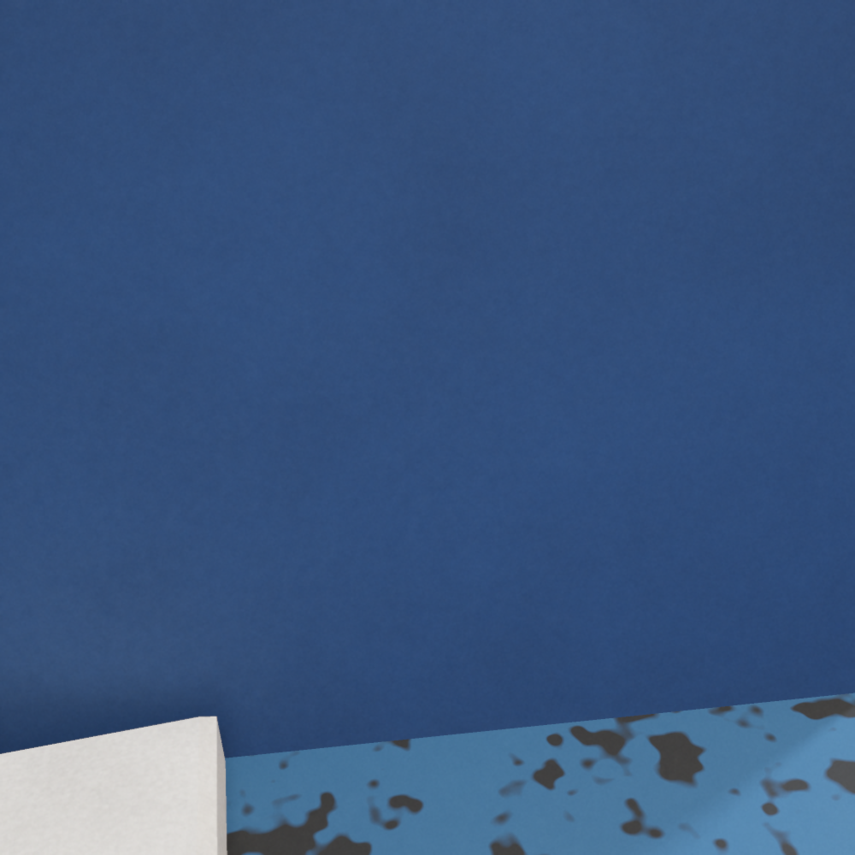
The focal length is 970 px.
How far back from the point at (x=57, y=126) is the point at (x=62, y=745) along the optical axis?
Options: 22 mm | 43 mm
22 mm

please estimate depth for the point at (x=119, y=295)
Options: 195 mm | 112 mm | 65 mm
112 mm

Say which is nearer to the lens: the point at (x=328, y=637) or the point at (x=574, y=204).
Options: the point at (x=328, y=637) | the point at (x=574, y=204)
the point at (x=574, y=204)

Measure the straight-line distance from the point at (x=57, y=126) to the point at (x=62, y=745).
Options: 36 mm | 78 mm
78 mm

depth from camera for the point at (x=744, y=315)
Options: 119 mm | 83 mm
119 mm

What is the depth value of the point at (x=182, y=774)?
Options: 46 mm | 29 mm | 74 mm | 120 mm
120 mm

Estimate how far the point at (x=182, y=774) lies from the point at (x=744, y=315) in the physical scene.
Options: 90 mm | 285 mm | 160 mm
90 mm

